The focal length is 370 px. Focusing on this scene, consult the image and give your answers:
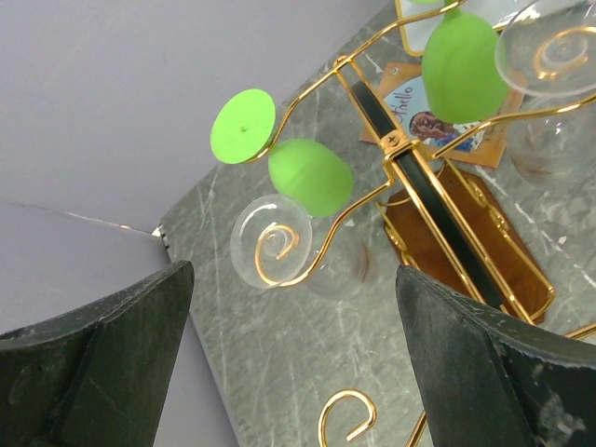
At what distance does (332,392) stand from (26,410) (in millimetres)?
485

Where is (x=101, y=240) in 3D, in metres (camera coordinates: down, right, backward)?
(0.026, -0.346, -0.640)

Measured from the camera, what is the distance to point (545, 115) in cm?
21.1

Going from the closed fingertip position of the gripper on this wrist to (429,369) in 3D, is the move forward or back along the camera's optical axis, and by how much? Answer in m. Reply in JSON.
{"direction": "back", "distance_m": 0.032}

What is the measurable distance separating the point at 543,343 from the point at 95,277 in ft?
2.058

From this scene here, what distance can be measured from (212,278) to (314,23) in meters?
0.454

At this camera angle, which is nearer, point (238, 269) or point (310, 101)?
point (238, 269)

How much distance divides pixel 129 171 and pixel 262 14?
13.10 inches

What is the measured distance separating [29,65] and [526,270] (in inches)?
24.69

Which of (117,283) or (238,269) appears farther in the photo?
(117,283)

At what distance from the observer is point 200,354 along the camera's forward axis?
2.118ft

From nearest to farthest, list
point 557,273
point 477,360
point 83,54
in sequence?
point 477,360 < point 557,273 < point 83,54

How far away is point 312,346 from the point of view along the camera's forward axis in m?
0.525

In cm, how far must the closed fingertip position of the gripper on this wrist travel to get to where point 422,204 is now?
9.7

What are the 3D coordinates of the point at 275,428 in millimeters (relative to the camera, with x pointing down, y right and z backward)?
(294, -32, -524)

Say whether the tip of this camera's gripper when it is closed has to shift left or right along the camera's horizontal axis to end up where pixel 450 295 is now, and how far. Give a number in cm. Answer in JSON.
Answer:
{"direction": "right", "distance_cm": 4.4}

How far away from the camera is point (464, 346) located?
92 millimetres

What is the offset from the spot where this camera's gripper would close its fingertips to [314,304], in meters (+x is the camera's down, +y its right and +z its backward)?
(0.098, 0.024, -0.390)

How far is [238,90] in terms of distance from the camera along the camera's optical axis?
23.69 inches

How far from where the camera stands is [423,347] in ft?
0.403

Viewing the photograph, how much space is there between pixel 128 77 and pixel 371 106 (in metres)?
0.399

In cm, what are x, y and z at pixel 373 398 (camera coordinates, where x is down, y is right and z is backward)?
(22.2, 9.9, -46.8)

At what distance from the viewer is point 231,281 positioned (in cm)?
62.3

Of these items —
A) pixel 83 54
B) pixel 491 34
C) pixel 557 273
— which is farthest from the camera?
pixel 83 54

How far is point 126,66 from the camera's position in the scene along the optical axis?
48.6 centimetres

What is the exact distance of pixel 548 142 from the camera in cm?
28.5
